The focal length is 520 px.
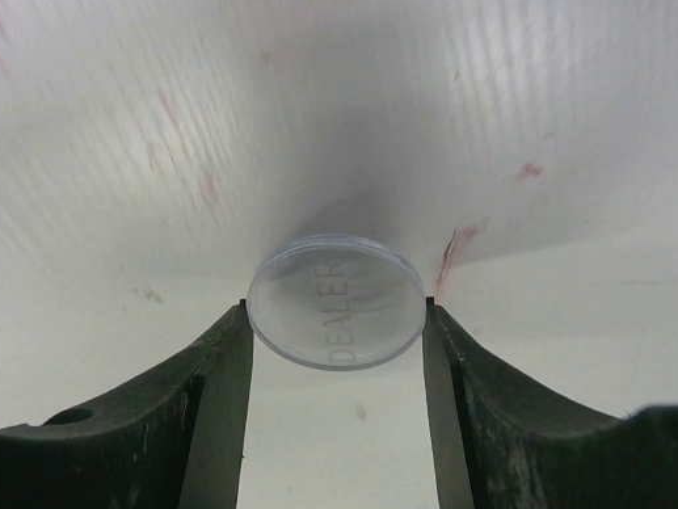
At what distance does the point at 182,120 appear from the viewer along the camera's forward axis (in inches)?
5.31

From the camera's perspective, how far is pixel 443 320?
0.423 ft

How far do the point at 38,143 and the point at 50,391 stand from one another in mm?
107

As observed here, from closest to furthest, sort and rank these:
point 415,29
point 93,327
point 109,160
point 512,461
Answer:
point 512,461 < point 415,29 < point 109,160 < point 93,327

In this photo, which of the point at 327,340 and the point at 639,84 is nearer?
the point at 639,84

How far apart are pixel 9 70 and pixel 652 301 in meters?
0.200

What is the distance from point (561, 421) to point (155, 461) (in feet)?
0.185

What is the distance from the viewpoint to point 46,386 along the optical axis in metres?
0.199

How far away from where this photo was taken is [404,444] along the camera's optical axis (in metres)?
0.218

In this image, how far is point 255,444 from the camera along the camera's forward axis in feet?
0.719

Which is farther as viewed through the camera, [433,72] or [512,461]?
[433,72]

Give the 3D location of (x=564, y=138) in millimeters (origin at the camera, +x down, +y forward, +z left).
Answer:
(-31, 135, -61)

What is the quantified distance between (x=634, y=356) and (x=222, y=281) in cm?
15.0

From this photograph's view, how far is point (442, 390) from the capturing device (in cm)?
10.8

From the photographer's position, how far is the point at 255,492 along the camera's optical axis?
243 mm

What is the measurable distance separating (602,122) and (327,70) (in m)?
0.073

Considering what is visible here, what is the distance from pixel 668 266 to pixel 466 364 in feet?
0.337

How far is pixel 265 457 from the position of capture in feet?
0.738

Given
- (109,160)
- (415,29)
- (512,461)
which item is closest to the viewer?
(512,461)

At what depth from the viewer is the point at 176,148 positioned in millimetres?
140

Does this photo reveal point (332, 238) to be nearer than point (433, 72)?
No

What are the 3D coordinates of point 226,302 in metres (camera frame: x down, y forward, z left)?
(0.016, 0.172, 0.037)

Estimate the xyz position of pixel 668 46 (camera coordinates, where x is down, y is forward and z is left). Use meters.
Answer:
(-0.050, 0.120, -0.080)
